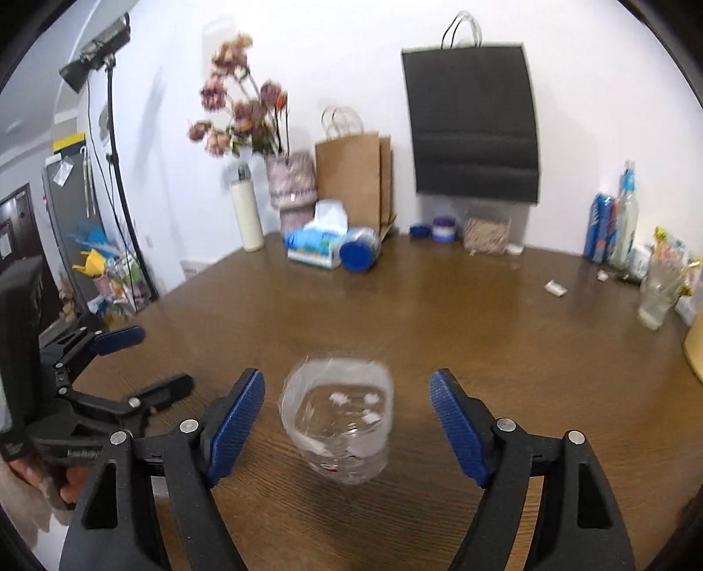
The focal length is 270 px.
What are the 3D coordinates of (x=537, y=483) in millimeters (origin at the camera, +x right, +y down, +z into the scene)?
(153, 150, 138)

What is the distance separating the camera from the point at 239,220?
65.7cm

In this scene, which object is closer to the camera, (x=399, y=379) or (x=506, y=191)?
(x=399, y=379)

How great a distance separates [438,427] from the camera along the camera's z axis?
0.212m

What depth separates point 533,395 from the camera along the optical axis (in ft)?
0.706

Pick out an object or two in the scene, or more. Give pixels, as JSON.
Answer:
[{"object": "clear plastic cup", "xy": [338, 422]}]

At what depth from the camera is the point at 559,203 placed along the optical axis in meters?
0.460

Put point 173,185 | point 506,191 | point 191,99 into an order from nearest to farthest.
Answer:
point 506,191
point 191,99
point 173,185

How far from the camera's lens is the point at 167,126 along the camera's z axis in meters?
0.834

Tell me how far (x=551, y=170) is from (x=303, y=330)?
626 mm

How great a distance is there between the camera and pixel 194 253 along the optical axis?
3.833ft

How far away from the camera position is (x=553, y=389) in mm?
214

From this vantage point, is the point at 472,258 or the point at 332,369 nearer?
the point at 332,369

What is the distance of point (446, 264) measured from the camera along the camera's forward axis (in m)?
0.492

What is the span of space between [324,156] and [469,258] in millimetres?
432

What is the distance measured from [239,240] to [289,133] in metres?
0.481

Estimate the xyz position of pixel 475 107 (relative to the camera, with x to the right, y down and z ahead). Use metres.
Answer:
(0.231, -0.343, 0.358)

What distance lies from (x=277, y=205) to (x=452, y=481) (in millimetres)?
688
